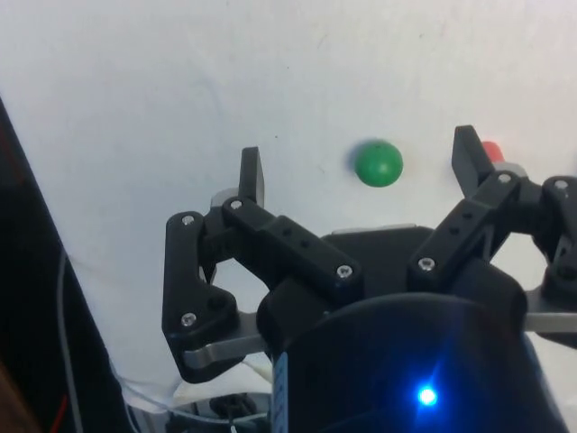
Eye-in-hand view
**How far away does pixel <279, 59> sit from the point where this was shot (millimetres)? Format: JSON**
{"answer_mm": 476}

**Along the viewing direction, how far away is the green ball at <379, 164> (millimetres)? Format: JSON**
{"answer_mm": 492}

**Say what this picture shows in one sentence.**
The picture shows an open black robotic gripper above a white surface with a small green ball on it and a partly hidden red object nearby.

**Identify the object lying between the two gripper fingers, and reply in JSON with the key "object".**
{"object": "green ball"}

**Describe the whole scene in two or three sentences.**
A black robotic gripper with two open fingers reaches over a white surface, and a glowing blue light shines on its body. A small green ball rests on the surface between the fingers, and a red object is partly hidden behind the right finger. The left edge of the view is dark, with some cables visible toward the bottom left.

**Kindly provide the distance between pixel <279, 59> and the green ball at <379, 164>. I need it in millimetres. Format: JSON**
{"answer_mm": 127}

